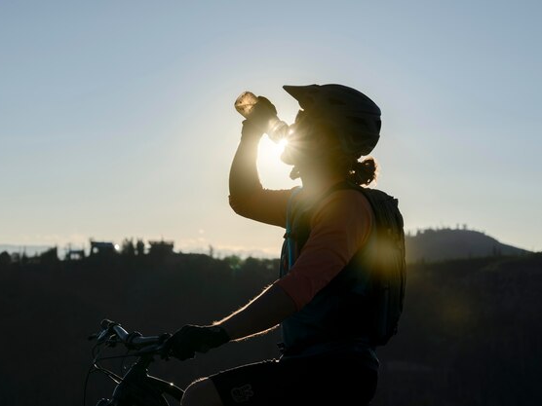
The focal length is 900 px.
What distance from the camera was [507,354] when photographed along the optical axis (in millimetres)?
47606

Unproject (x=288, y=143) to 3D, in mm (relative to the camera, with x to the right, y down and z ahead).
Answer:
(90, -314, 4759)

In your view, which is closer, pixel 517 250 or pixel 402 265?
pixel 402 265

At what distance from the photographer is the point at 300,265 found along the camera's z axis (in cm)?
378

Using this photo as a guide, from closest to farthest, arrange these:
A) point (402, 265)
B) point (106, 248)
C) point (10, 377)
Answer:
point (402, 265) → point (10, 377) → point (106, 248)

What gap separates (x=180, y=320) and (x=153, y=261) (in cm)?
554

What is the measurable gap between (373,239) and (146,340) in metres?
1.14

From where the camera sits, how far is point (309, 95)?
4510mm

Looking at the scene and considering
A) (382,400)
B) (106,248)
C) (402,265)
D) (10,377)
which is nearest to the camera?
(402,265)

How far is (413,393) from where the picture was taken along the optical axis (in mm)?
44109

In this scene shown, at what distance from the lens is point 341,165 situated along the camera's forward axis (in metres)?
4.52

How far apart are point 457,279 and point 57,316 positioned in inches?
1006

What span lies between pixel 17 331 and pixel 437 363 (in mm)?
26339

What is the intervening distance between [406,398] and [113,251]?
26.2m

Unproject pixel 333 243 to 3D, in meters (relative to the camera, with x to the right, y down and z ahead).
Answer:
(0.27, 0.17, 3.82)

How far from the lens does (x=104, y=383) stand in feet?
143

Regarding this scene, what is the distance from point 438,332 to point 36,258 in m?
28.3

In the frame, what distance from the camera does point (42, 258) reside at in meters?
63.0

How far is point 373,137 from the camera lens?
4514mm

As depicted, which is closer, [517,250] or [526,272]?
[526,272]

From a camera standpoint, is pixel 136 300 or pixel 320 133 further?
pixel 136 300

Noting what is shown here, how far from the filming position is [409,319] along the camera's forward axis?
173ft

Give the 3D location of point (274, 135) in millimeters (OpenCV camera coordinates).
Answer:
(19, -383, 5133)
